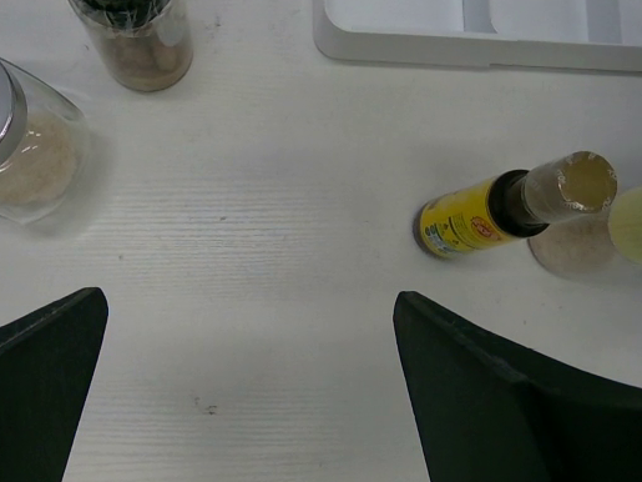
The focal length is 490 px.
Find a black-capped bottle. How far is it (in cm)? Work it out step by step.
Position in the image: (129, 11)
Edges: (80, 18), (183, 1)
Apparent size = √((183 − 80)² + (18 − 1)²) = 104 px
Physical size ≈ 5.7 cm
Distance from the camera = focal length × physical size / apparent size = 490 × 5.7 / 104 = 26.9 cm
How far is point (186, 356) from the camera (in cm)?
32.8
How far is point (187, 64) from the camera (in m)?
0.34
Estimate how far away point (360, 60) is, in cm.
35.9
